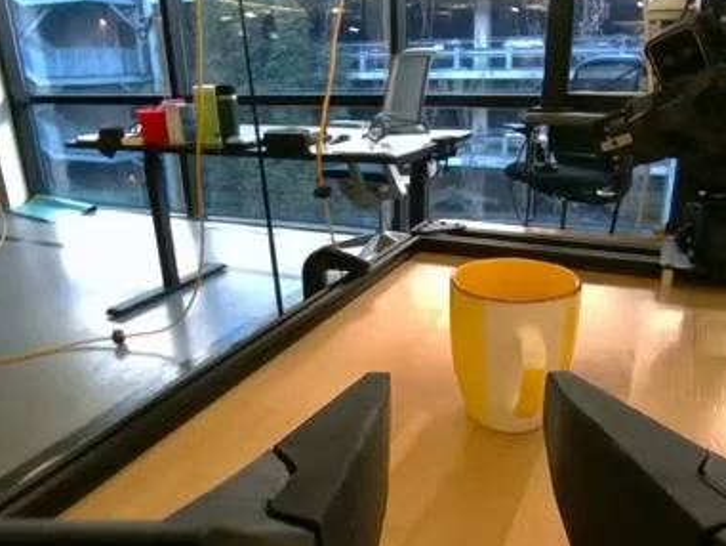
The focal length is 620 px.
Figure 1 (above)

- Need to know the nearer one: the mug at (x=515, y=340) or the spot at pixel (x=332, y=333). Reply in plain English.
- The mug at (x=515, y=340), by the look of it.
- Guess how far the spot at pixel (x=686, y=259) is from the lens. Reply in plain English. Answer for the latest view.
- 697 mm or so.
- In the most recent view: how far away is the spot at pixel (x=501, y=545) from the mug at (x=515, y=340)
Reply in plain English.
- I'd say 118 mm.
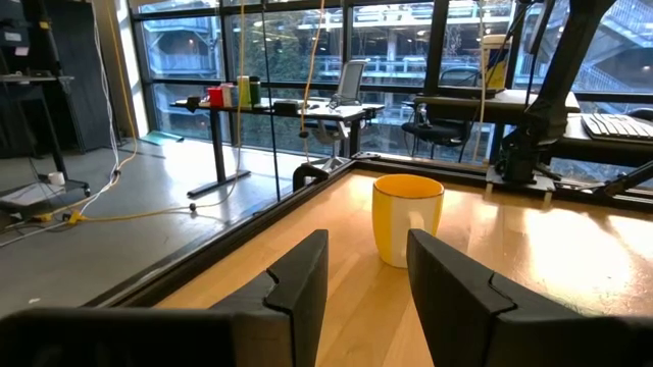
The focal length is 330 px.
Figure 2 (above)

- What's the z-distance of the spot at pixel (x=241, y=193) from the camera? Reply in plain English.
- Looks like 2956 mm.
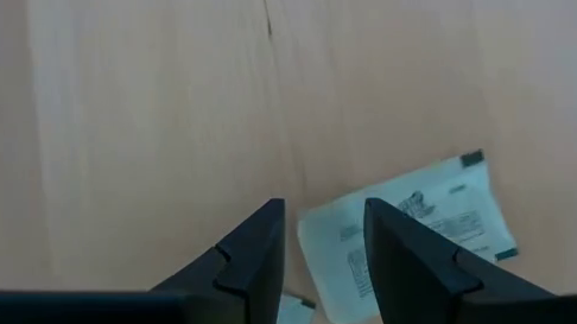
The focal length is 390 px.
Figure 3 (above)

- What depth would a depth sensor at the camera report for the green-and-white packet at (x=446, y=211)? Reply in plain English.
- Estimated at 124 mm.
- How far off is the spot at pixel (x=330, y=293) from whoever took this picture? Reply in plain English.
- About 124 mm from the camera.
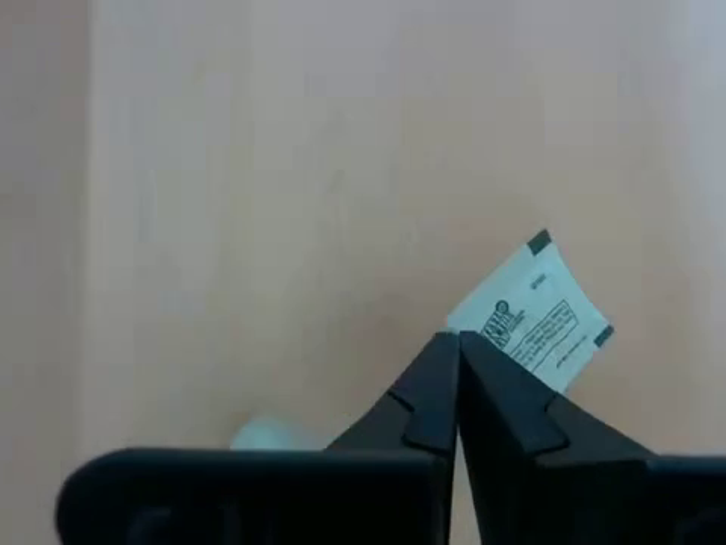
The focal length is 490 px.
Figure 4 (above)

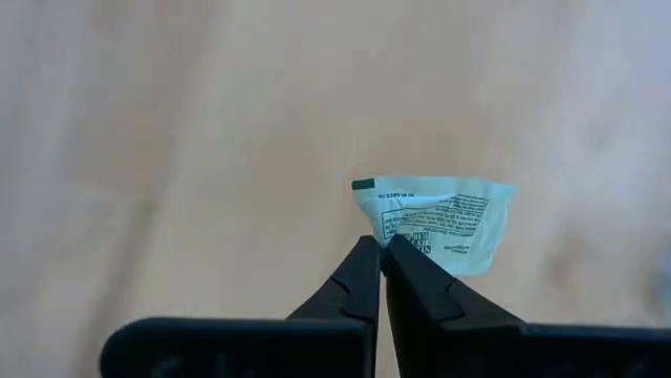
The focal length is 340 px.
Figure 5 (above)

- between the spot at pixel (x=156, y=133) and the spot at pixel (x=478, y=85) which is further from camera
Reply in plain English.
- That would be the spot at pixel (x=478, y=85).
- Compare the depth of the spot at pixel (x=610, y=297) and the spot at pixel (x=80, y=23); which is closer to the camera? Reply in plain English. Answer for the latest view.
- The spot at pixel (x=80, y=23) is in front.
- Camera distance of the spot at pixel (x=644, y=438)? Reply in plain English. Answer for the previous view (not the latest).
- 147 mm, roughly.
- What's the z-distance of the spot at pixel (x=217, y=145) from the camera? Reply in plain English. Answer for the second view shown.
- It's about 2894 mm away.
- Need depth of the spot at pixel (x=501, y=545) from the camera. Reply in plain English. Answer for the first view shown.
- Roughly 319 mm from the viewpoint.
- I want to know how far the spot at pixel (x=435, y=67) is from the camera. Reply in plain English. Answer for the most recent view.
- It's roughly 197 mm from the lens.
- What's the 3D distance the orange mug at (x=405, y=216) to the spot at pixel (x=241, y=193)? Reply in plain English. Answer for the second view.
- I'd say 2722 mm.
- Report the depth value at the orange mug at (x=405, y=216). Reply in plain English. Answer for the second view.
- 379 mm.
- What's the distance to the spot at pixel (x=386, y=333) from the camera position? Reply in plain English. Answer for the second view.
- Somewhere near 319 mm.
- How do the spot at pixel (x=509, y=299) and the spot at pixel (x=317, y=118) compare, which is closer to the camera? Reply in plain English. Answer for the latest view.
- The spot at pixel (x=317, y=118) is nearer.
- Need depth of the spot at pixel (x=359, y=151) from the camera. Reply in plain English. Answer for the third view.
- It's 126 mm away.
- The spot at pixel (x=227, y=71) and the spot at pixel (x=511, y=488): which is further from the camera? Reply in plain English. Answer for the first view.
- The spot at pixel (x=227, y=71), I'd say.
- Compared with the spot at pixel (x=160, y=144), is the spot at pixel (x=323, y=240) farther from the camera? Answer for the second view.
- No
